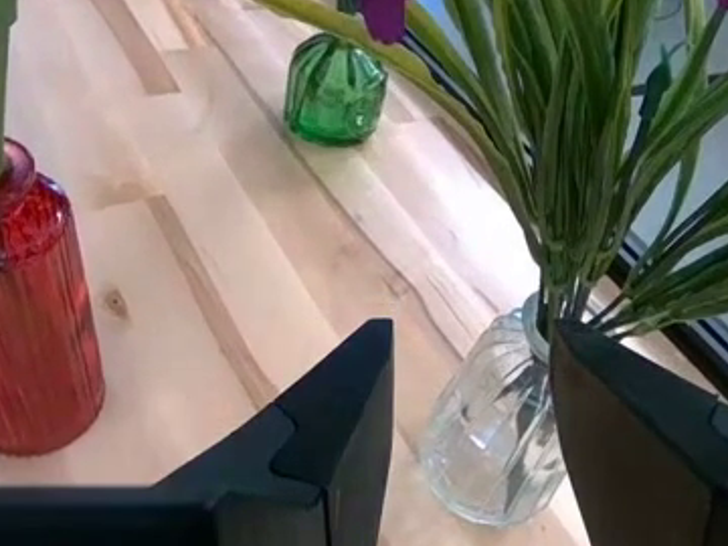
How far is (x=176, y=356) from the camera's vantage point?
1.071 ft

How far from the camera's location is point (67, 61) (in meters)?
0.465

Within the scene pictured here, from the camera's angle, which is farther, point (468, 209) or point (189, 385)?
point (468, 209)

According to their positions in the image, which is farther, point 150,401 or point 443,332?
point 443,332

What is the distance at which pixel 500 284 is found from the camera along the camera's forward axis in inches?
15.58

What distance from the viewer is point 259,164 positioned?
0.429 m

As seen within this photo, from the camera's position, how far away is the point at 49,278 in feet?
0.762

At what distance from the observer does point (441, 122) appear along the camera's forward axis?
0.499 meters

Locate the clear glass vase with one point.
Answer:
(488,429)

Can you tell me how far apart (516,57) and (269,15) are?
0.476 meters

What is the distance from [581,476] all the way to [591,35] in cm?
8.0

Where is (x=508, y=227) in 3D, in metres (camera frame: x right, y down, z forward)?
(0.097, -0.030, 0.431)

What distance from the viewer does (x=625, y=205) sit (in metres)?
0.157

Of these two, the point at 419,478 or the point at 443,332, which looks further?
the point at 443,332

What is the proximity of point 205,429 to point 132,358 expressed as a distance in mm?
51

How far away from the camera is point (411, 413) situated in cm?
32.7

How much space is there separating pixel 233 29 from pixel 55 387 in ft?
1.182

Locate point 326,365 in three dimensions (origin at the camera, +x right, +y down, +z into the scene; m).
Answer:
(-0.005, 0.012, 0.086)
